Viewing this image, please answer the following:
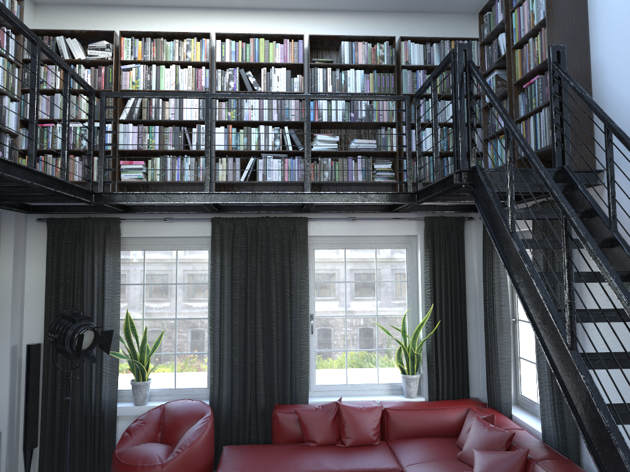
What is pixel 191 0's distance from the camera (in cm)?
537

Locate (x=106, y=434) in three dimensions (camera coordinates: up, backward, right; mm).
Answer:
(-2023, -4993, -1907)

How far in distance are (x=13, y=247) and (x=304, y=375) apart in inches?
116

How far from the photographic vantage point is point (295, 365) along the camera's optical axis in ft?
17.1

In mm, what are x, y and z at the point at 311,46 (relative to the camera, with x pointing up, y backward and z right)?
(1715, -5566, -35)

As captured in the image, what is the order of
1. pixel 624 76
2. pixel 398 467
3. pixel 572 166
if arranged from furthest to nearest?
pixel 398 467
pixel 572 166
pixel 624 76

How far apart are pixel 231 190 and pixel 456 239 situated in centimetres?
229

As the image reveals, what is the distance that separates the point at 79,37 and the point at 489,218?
4.29 metres

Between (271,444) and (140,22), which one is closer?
(271,444)

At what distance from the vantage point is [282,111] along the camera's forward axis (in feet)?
17.2

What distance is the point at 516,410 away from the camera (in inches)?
191

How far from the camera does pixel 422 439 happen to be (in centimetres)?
476

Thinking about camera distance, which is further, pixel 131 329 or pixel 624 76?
pixel 131 329

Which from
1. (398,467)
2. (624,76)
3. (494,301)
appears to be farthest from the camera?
(494,301)

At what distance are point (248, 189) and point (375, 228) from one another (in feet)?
4.35

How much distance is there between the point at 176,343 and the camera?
5.38 m

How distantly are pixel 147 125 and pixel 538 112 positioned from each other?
353 centimetres

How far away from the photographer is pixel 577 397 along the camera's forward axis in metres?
2.26

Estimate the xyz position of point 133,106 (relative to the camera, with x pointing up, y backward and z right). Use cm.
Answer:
(102, -514, -171)

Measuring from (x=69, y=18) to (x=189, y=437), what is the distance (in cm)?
415

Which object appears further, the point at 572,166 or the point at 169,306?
the point at 169,306

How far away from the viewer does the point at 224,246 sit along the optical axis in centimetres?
523

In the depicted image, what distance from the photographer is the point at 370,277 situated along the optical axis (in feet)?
18.3
